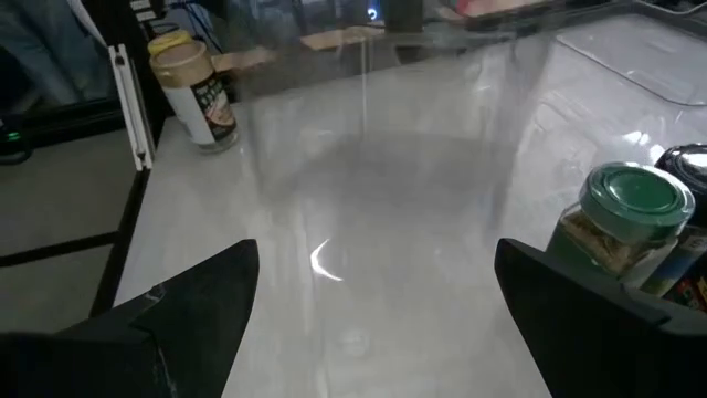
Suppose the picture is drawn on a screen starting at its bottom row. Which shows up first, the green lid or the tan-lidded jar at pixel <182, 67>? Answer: the green lid
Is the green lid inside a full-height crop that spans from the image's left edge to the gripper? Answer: no
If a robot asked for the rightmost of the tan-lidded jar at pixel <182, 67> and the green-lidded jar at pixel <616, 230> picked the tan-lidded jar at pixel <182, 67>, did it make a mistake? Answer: yes
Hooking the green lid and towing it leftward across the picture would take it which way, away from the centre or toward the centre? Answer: toward the centre
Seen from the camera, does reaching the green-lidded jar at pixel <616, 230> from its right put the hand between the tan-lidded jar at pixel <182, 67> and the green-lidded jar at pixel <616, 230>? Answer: no
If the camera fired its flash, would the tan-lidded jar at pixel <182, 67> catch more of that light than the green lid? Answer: no
